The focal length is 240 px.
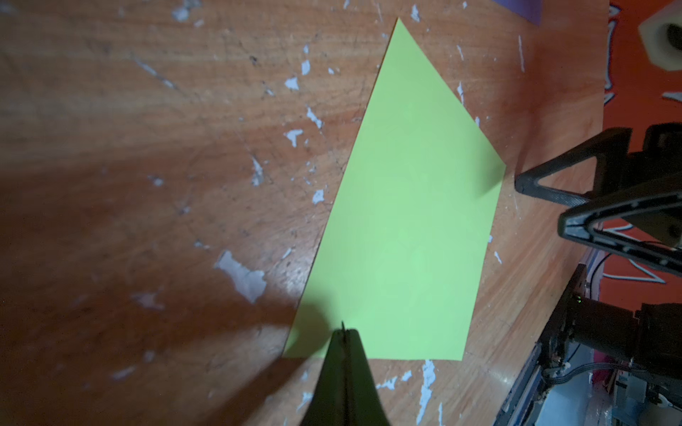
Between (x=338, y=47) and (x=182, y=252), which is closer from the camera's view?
(x=182, y=252)

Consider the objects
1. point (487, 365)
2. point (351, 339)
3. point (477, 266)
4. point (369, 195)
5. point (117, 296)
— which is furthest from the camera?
point (487, 365)

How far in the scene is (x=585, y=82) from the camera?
33.6cm

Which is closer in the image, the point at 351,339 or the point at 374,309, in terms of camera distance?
the point at 351,339

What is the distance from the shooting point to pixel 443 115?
0.139 meters

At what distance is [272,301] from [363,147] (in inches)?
2.72

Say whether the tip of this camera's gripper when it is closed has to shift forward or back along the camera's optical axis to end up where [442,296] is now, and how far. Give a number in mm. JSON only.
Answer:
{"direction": "forward", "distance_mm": 58}

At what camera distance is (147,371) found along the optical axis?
2.59 inches

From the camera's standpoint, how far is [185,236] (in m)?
0.069

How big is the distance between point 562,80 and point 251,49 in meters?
0.355

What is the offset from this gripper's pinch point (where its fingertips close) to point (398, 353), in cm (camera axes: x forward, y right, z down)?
(3.5, 3.0, 2.5)

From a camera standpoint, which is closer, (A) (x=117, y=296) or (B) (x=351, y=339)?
(A) (x=117, y=296)

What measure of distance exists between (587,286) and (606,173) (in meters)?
0.358

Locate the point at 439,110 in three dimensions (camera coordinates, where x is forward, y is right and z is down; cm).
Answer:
(13.6, 5.5, -5.2)

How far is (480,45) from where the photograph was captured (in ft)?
0.519

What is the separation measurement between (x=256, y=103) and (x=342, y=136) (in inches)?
1.39

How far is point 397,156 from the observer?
0.119 m

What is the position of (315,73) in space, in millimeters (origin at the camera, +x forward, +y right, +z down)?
(89, -10, -47)

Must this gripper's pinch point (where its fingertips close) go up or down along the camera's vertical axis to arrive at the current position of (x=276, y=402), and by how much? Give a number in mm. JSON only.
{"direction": "down", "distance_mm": 18}

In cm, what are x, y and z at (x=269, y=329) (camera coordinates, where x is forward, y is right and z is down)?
(8.6, -2.6, 4.1)

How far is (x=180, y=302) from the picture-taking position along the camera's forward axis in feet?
0.227

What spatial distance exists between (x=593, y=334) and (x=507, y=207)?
0.297 meters

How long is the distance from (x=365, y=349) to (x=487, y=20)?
0.208 meters

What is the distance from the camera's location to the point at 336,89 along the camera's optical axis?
0.095 m

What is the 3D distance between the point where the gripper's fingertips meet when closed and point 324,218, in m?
0.047

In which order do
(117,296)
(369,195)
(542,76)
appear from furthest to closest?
(542,76) → (369,195) → (117,296)

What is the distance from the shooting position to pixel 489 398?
21.4 centimetres
